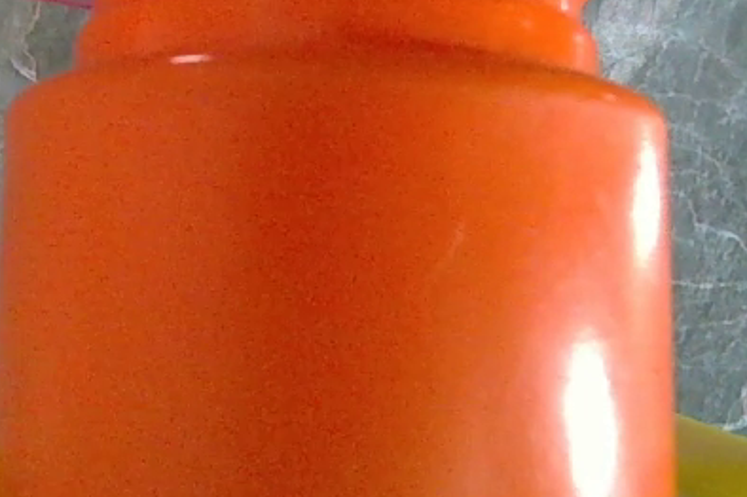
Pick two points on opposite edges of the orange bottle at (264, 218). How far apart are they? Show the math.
Actual size ≈ 5.4 cm
Opposite edges: (4, 218), (666, 218)
Size in pixels = 666 - 4 = 662 px
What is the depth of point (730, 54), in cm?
10.9
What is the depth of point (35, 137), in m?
0.059
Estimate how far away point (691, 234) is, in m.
0.118
